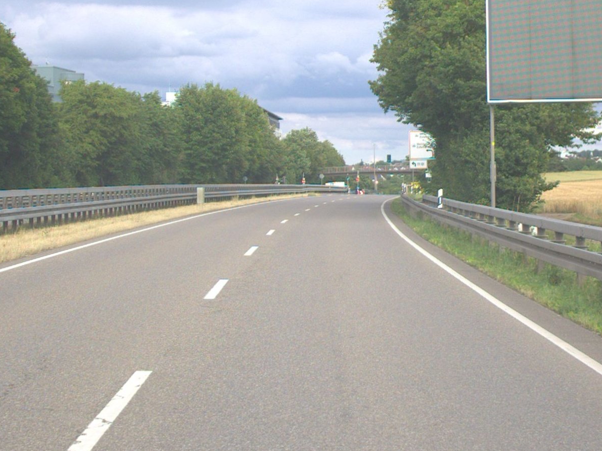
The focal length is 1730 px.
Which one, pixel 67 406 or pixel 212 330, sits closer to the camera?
pixel 67 406

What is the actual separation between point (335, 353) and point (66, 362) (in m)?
2.31

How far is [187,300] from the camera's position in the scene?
2048 cm

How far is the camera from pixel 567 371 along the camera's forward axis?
1338 cm

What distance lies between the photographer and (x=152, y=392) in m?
12.0

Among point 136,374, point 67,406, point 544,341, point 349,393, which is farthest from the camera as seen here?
point 544,341

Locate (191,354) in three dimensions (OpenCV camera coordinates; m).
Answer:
(-0.93, 1.08, 14.55)

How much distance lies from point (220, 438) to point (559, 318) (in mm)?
9288

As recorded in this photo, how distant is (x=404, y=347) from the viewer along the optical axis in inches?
601

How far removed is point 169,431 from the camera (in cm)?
1024

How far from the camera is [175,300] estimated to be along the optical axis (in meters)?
20.4

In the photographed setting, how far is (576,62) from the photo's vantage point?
39487mm

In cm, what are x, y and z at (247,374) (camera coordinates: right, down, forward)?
(-42, 114, 1329)

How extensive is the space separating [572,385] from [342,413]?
2.30 meters

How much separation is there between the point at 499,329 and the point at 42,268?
37.2 feet

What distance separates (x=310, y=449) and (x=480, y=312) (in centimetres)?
972

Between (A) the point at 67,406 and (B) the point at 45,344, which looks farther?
(B) the point at 45,344

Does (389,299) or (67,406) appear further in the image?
(389,299)

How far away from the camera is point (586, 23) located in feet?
129

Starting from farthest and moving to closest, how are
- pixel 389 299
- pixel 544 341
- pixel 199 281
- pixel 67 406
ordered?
pixel 199 281, pixel 389 299, pixel 544 341, pixel 67 406

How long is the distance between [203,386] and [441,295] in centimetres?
972

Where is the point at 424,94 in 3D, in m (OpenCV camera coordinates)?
(5.04, -5.29, 70.19)

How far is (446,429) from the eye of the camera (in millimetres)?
10368
